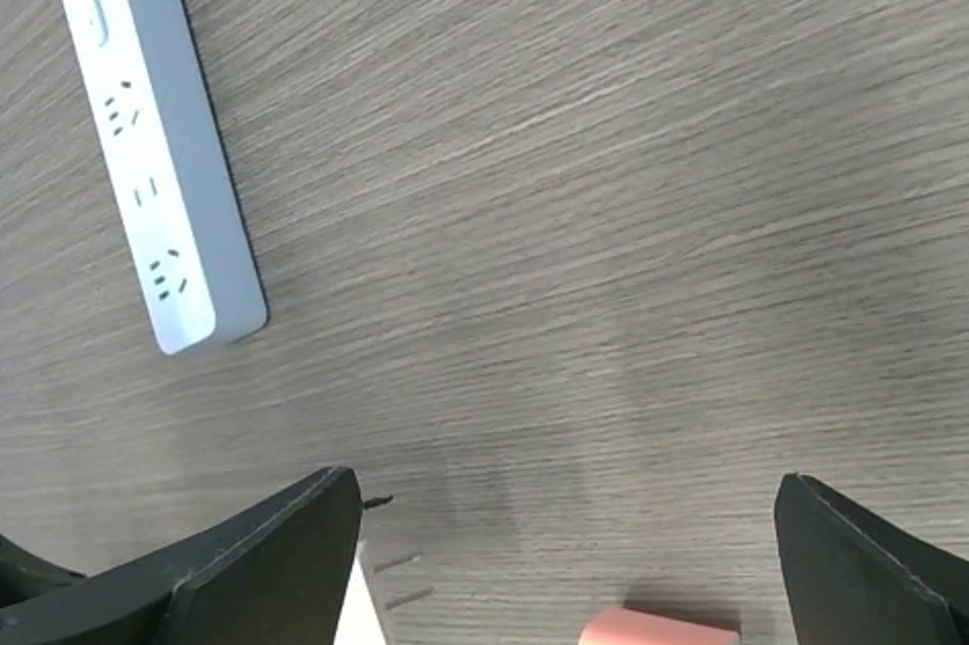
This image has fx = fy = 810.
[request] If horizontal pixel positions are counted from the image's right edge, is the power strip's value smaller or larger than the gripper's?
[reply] larger
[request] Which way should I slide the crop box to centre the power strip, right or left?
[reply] left
